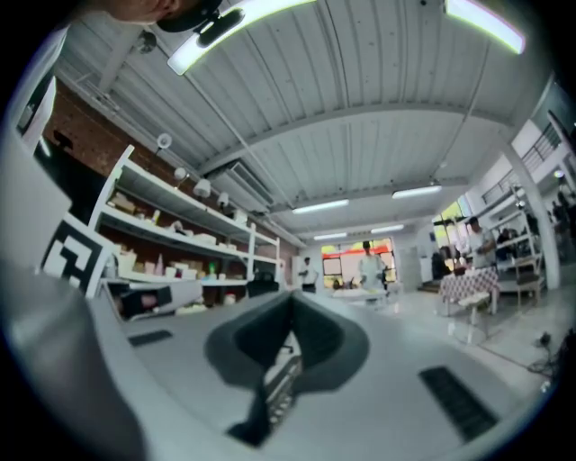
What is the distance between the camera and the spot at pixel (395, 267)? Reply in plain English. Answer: Somewhere near 5.12m.
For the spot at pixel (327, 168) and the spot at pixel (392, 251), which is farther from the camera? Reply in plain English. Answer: The spot at pixel (392, 251) lies farther out.
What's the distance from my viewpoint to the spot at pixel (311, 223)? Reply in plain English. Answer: 4.85m, roughly.
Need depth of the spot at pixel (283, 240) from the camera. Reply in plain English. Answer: Close to 5.40m.
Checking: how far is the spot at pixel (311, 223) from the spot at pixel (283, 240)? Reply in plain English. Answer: The distance is about 1.36m.
